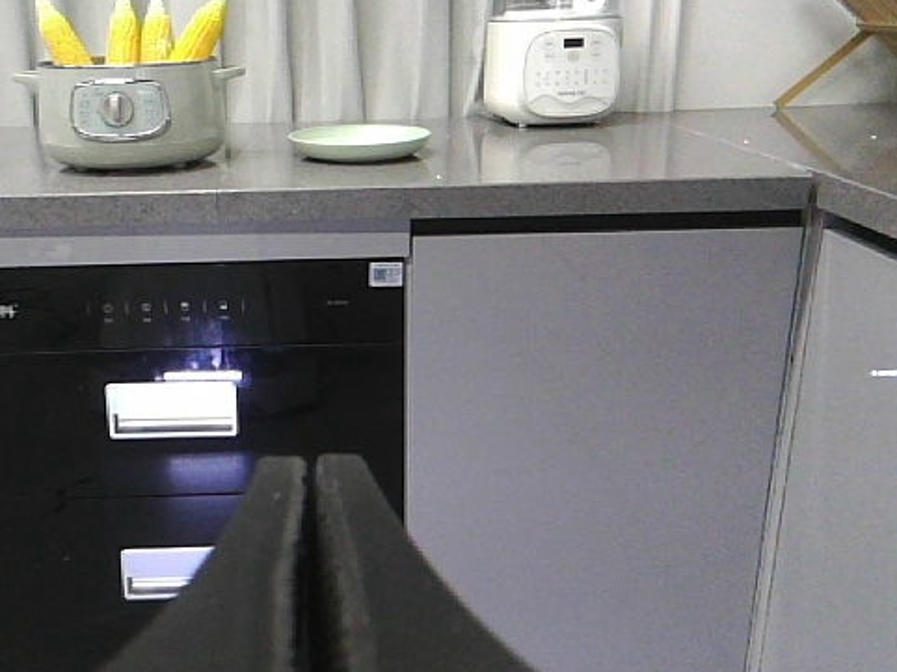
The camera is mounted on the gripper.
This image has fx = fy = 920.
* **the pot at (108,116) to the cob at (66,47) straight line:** 0.26 m
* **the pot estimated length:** 0.25 m
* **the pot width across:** 0.13 m
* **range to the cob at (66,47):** 1.39 m
